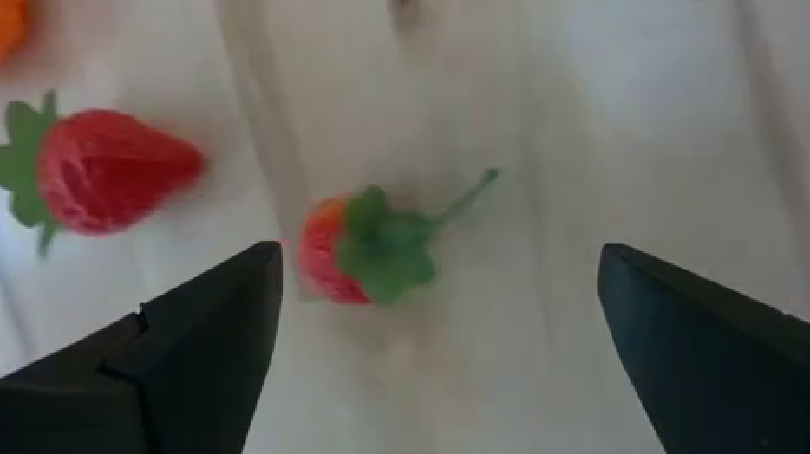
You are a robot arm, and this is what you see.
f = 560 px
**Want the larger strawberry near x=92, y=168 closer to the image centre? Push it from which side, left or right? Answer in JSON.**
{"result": "left"}

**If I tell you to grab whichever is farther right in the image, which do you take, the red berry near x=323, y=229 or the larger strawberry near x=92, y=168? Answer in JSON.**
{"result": "the red berry"}

